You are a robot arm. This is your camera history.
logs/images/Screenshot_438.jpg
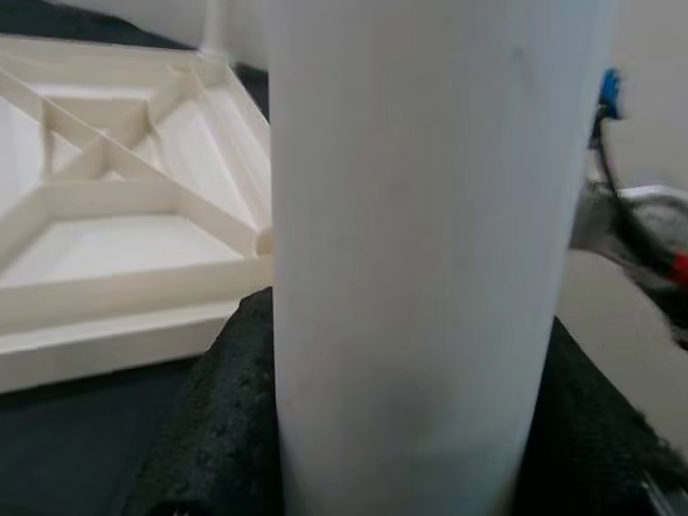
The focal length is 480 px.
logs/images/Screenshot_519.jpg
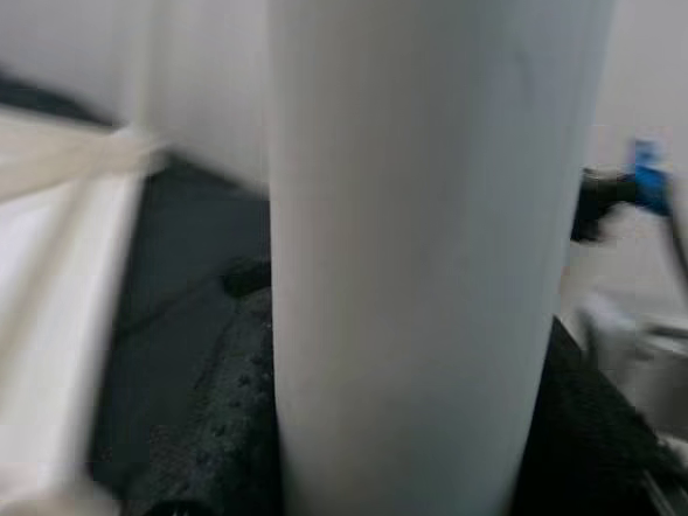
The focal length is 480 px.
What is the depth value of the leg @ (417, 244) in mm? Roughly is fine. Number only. 60
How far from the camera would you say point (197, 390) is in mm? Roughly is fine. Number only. 65
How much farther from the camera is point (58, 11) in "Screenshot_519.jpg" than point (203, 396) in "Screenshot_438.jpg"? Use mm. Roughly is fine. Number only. 747
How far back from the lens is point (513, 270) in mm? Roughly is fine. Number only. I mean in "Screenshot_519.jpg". 61
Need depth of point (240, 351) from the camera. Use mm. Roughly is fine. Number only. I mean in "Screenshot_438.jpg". 68
